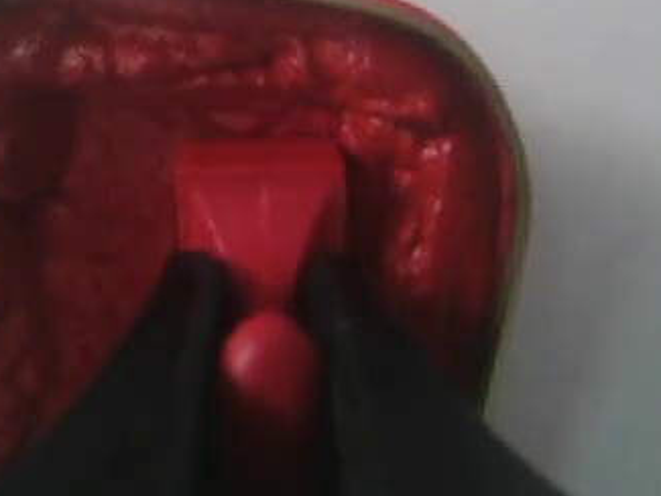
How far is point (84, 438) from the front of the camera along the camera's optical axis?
0.273 ft

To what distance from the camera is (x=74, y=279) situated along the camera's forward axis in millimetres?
133

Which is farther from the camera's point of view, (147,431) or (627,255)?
(627,255)

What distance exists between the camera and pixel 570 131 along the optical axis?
0.178 m

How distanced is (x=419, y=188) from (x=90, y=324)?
0.047 metres

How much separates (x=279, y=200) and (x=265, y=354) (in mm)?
21

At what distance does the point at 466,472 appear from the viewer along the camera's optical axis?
0.264 feet

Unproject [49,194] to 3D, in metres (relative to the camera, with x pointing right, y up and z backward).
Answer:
(-0.037, 0.007, -0.132)

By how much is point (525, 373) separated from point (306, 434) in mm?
85

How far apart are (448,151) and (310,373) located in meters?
0.042

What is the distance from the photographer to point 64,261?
0.133 m

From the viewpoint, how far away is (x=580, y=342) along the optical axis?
0.182 meters

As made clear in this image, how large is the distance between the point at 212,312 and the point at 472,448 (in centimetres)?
3.4

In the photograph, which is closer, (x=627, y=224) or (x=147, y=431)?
(x=147, y=431)

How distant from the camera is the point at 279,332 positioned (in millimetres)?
105

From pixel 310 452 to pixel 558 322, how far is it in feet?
0.282

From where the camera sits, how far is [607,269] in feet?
0.592

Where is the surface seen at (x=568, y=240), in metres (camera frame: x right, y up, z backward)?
(0.041, 0.002, -0.180)

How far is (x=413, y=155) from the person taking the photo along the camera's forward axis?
0.133m

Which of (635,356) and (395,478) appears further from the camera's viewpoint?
(635,356)

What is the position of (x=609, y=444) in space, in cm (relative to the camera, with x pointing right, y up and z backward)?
(4.8, -3.3, -18.4)
